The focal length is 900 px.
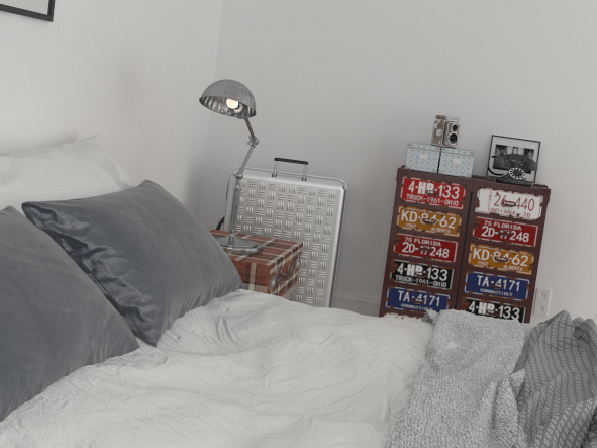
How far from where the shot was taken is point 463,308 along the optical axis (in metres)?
4.43

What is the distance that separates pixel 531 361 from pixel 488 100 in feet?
7.62

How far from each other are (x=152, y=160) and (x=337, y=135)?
1.08 metres

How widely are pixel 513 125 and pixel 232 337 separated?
251 centimetres

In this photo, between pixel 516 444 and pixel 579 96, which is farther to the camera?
pixel 579 96

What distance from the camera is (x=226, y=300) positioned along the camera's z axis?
9.52 feet

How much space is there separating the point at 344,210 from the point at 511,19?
4.34 ft

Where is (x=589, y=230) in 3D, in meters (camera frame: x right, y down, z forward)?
(1.50, 0.03, 4.53)

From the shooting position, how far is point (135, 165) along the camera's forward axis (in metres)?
3.95

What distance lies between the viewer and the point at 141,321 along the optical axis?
236cm

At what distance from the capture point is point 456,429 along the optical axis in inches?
75.7

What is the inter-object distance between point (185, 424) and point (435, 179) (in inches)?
109

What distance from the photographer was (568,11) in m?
4.42

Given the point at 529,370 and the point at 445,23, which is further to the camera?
the point at 445,23

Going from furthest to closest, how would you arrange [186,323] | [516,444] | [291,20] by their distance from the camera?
[291,20], [186,323], [516,444]

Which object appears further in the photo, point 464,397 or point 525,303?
point 525,303

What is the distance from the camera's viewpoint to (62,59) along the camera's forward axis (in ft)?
10.3

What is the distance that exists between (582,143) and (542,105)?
28 cm

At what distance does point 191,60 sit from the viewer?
4.43 m

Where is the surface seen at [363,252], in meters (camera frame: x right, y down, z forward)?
(0.35, 0.15, 4.78)

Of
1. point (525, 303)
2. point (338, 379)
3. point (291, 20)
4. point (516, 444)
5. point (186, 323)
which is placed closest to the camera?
point (516, 444)

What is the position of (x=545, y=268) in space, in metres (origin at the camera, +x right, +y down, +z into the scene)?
(1.29, 0.23, 4.59)

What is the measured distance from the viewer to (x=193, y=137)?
4.65 metres
